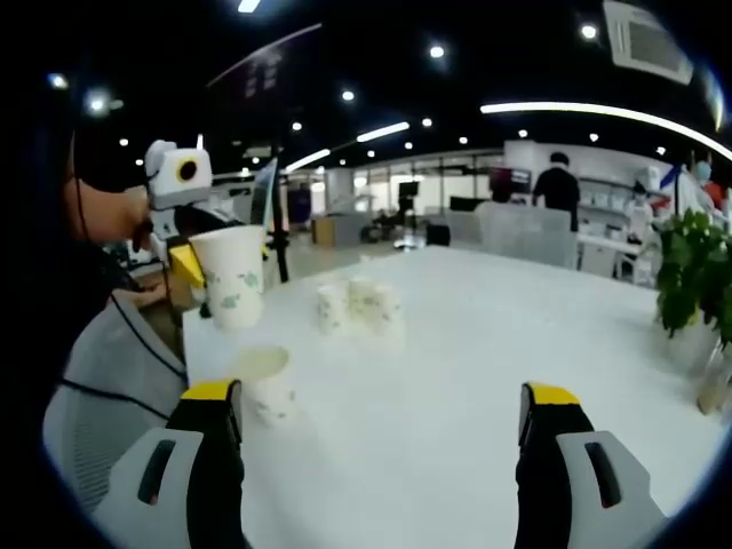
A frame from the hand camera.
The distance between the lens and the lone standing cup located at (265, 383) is 0.20 meters.
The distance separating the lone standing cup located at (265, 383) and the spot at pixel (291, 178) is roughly 5.96 meters.
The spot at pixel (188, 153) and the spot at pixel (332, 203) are 5.50 meters apart.
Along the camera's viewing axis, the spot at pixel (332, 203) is 5.36 meters out.
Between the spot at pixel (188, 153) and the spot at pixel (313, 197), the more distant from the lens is the spot at pixel (313, 197).
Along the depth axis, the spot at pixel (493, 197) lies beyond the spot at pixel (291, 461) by 2.48 meters.
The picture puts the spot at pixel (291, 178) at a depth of 5.23 meters.
